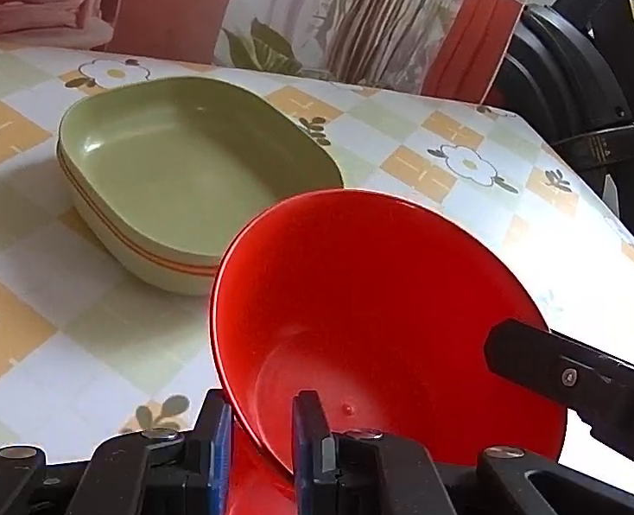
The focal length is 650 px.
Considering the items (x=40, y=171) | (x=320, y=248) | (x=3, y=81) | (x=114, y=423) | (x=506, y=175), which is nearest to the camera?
(x=320, y=248)

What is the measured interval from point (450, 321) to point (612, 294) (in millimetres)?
357

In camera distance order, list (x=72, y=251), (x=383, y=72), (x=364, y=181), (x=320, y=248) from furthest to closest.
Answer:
(x=383, y=72) > (x=364, y=181) > (x=72, y=251) > (x=320, y=248)

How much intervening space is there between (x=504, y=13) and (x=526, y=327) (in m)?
0.699

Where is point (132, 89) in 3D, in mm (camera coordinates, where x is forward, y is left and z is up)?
(383, 114, 105)

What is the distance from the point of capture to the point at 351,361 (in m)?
0.225

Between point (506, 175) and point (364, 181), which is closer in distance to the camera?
point (364, 181)

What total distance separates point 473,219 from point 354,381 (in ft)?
1.035

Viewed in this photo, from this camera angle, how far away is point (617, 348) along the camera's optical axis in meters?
0.460

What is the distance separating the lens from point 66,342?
291 millimetres

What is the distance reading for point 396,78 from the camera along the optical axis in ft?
2.622

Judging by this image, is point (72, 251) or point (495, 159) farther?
point (495, 159)

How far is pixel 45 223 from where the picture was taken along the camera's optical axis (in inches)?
13.27

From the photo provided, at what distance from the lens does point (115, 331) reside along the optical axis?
30.7cm

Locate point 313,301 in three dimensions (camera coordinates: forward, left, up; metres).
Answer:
(0.219, 0.001, -0.015)

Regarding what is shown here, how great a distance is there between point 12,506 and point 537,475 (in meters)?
0.075

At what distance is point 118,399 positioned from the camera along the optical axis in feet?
0.922

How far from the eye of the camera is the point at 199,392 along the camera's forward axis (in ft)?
0.991

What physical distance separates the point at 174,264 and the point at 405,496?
0.237 meters

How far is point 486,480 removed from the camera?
9.4 centimetres

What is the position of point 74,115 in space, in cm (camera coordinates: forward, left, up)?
(34.7, 13.8, 8.2)

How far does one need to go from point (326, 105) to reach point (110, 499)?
50.7 cm

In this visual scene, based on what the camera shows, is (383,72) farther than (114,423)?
Yes
